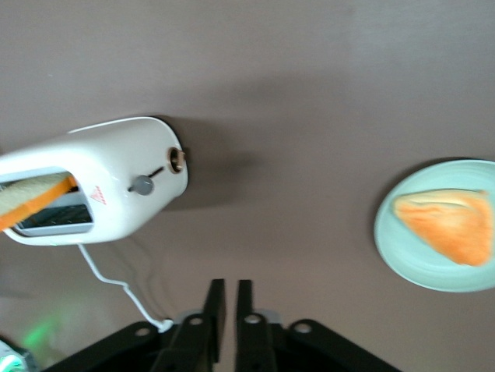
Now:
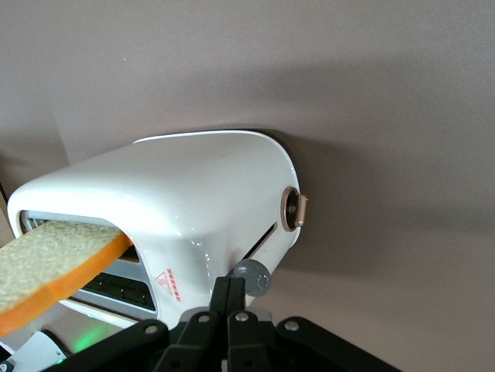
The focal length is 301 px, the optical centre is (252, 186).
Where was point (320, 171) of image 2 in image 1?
[193, 138]
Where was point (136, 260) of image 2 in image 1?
[77, 190]
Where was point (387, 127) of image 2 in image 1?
[223, 106]
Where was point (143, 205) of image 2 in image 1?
[78, 153]
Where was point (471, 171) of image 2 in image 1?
[268, 126]
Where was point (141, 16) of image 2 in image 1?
[60, 45]
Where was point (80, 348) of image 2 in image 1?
[28, 338]
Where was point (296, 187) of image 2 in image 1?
[178, 148]
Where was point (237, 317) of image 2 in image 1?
on the gripper
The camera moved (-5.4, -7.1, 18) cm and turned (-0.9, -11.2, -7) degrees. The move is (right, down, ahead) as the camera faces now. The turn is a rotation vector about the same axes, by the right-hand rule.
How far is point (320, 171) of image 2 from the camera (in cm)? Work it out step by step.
In image 1: (193, 138)
Lens distortion: small
Corrected for the turn = (193, 138) rotated by (0.9, 11.2, 7) degrees = (259, 131)
Parallax in x = 259 - 320 = -61 px
Pixels from centre = 259 - 252 = 7 px
Depth = (focal length * move right - pixels from centre * move ahead) / parallax = (301 * (-5.4) - 7 * 18) / (-61) = (-1625.4 - 126) / (-61) = -1751.4 / (-61) = 28.7 cm
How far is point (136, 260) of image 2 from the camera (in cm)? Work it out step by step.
In image 1: (77, 190)
Lens distortion: small
Corrected for the turn = (77, 190) rotated by (0.9, 11.2, 7) degrees = (149, 169)
Parallax in y = 169 - 260 = -91 px
Pixels from centre = 169 - 186 = -17 px
Depth = (focal length * move down - pixels from centre * move ahead) / parallax = (301 * (-7.1) - (-17) * 18) / (-91) = (-2137.1 - (-306)) / (-91) = -1831.1 / (-91) = 20.1 cm
